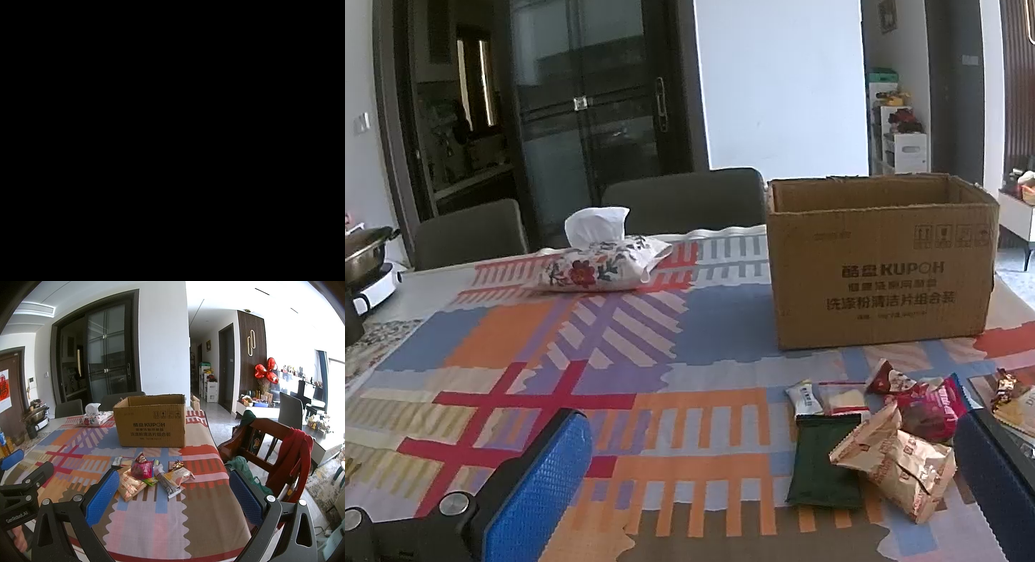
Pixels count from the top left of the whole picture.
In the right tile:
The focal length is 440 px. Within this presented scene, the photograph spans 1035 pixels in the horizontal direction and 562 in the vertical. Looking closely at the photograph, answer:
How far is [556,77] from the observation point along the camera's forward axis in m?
1.615

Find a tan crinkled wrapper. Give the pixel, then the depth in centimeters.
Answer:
(896, 463), 24.8 centimeters

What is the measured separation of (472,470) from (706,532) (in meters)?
0.232

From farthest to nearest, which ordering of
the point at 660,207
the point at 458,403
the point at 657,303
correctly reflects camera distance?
1. the point at 660,207
2. the point at 657,303
3. the point at 458,403

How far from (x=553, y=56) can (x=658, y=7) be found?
18.49 inches

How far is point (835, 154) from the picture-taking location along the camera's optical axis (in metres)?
1.517

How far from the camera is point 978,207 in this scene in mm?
338

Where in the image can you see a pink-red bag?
(936,408)

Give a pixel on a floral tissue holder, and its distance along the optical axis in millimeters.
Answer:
(603, 266), 654 millimeters

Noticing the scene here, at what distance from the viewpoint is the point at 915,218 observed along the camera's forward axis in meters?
0.358

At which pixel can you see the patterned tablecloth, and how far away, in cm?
[550,373], 48.6 cm

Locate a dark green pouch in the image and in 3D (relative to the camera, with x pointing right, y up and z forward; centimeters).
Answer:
(825, 463), at (9.5, -13.3, 29.0)

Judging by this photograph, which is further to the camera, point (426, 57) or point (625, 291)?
point (426, 57)

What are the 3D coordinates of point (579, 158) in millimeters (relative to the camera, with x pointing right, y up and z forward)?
(-471, 496, 1744)

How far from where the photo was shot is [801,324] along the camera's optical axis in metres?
0.430

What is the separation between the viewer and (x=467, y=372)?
1.684 ft

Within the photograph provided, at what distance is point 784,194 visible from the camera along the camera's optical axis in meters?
0.517

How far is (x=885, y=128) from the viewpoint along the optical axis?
139.80 inches

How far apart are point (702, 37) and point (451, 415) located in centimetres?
142.7

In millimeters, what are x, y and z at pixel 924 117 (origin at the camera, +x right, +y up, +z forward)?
(1969, 1445, 3215)

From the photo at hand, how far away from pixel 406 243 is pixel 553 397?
77.40 inches

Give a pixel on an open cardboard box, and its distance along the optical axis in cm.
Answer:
(882, 266), 38.5 cm

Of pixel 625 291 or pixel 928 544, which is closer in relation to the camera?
pixel 928 544
